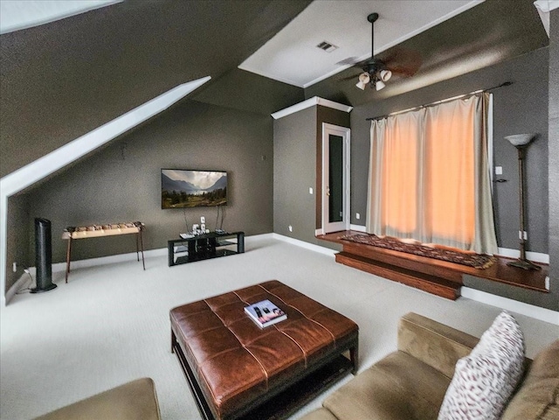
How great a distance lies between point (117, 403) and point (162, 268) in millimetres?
3344

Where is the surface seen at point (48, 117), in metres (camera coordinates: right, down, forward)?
(-1.77, -0.71, 1.80)

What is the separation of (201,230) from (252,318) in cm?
362

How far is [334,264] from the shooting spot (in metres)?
4.15

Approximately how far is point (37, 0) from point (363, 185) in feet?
17.4

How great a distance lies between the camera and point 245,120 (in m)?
5.77

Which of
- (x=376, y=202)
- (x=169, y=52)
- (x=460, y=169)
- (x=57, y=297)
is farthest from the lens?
(x=376, y=202)

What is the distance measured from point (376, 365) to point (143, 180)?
15.7 feet

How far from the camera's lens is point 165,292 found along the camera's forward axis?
3.04 meters

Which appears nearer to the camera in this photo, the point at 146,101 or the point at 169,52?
the point at 169,52

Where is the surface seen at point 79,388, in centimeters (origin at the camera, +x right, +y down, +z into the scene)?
(-135, 121, 158)

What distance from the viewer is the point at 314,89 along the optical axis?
5324 mm

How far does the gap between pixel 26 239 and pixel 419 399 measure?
5.10 metres

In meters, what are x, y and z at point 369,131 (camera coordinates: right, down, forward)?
(1.98, -1.71, 5.12)

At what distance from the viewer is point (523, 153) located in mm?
3162

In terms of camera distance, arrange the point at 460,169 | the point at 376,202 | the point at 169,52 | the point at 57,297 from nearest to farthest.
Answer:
the point at 169,52 → the point at 57,297 → the point at 460,169 → the point at 376,202

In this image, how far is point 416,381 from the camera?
3.66 ft

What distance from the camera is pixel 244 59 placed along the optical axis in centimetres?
367

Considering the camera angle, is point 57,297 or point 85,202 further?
point 85,202

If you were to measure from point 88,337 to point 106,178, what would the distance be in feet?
9.98

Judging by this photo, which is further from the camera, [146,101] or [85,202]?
[85,202]

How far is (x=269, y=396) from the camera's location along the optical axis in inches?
48.8

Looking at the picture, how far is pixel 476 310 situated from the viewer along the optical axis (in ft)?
8.57
